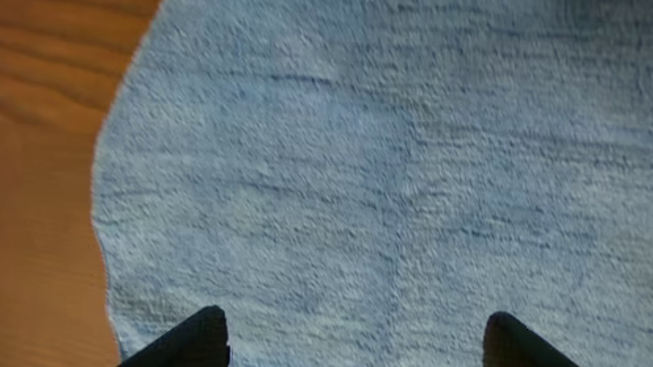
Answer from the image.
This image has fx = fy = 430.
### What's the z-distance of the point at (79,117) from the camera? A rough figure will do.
0.22m

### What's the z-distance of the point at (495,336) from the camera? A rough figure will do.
0.09m

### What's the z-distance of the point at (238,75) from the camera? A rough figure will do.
0.19m

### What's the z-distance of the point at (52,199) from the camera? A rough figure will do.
0.24m

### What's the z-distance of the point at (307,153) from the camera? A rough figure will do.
0.19m

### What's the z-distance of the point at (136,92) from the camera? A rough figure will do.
0.21m

